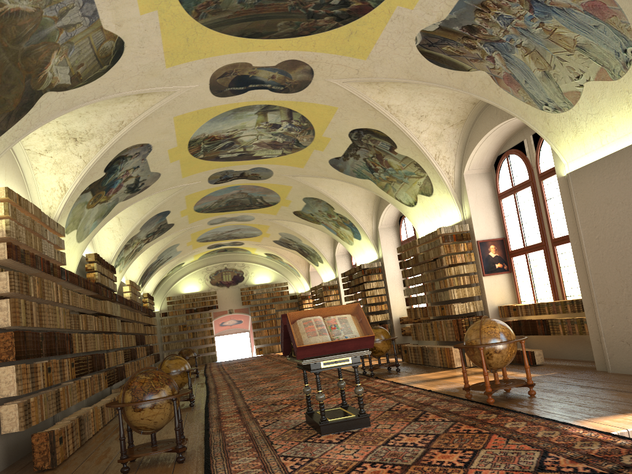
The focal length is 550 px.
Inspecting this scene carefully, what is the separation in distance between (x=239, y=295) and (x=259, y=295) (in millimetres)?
1567

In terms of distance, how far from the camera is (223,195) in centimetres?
2284

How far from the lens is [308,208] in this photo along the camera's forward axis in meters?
24.6

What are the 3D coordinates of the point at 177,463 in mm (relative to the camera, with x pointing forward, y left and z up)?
(8036, 2035, -3170)

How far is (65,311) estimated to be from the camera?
12.4m

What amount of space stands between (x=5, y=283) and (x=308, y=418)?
18.3 ft

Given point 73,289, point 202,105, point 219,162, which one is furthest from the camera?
point 219,162

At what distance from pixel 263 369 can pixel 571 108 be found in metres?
17.4

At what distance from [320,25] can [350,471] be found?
823cm

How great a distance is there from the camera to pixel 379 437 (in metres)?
7.73

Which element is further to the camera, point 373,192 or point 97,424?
point 373,192

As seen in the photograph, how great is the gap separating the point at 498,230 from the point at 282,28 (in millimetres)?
8320

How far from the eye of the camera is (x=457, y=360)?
1457 cm

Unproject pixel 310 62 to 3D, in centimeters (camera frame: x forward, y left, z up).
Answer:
(1216, 12, 412)

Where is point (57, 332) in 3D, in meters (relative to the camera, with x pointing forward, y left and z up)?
(11.47, 5.43, -1.78)

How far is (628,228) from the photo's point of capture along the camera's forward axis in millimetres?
9675

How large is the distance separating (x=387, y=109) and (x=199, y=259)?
27.3 meters

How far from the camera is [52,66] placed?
8765 millimetres

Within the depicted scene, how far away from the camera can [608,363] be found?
1053cm

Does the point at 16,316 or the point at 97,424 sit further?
the point at 97,424

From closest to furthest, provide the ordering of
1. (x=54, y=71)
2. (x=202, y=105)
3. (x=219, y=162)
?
(x=54, y=71) < (x=202, y=105) < (x=219, y=162)

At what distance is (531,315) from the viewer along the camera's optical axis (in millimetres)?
13409

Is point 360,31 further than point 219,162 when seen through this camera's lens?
No
